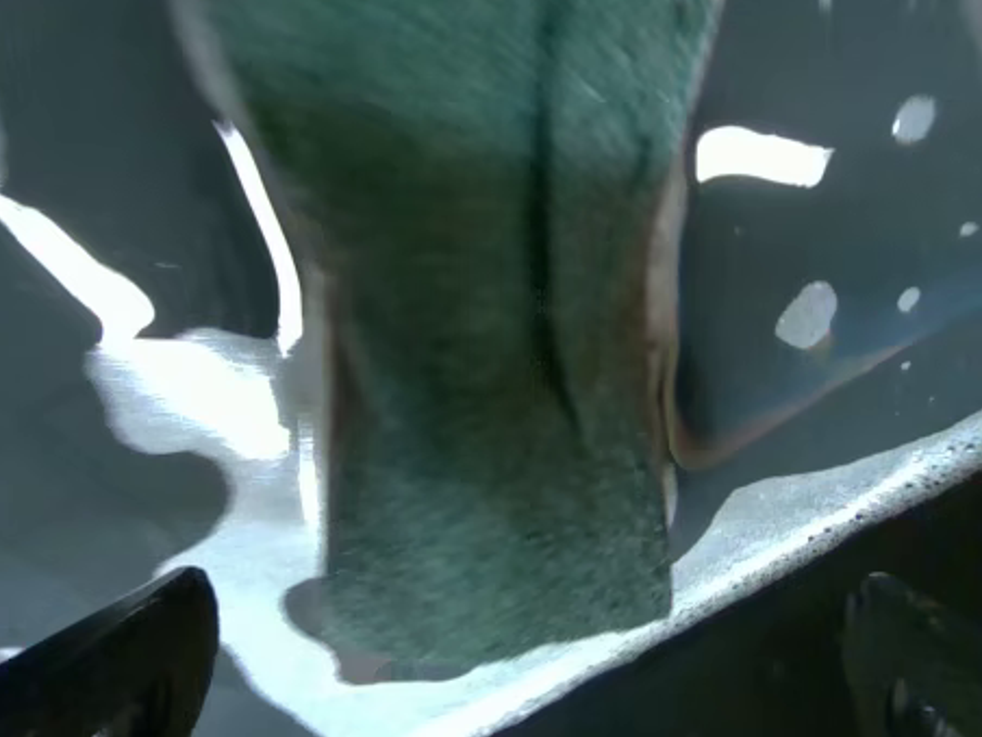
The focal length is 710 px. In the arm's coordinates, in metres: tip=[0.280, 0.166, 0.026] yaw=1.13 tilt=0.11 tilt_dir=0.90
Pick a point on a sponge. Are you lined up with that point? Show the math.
Sponge: at (466, 92)
Where the gripper would land: (510, 472)
Error right in the image ≈ -0.005 m
Error up in the image ≈ 0.063 m
Image right, in the arm's axes = (cos(yaw), sin(yaw)) = (cos(1.13), sin(1.13)) = (0.427, 0.904)
Image up, in the arm's axes = (-sin(yaw), cos(yaw)) = (-0.904, 0.427)
Move = error right · image right + error up · image up = -0.005 · (0.427, 0.904) + 0.063 · (-0.904, 0.427) = (-0.059, 0.022) m
Goal = tip + move = (0.280, 0.166) + (-0.059, 0.022) = (0.221, 0.188) m
Distance to move = √((-0.059)² + 0.022²) = 0.063 m
Lined up (within 0.02 m)? 0.063 ≥ 0.02, so no
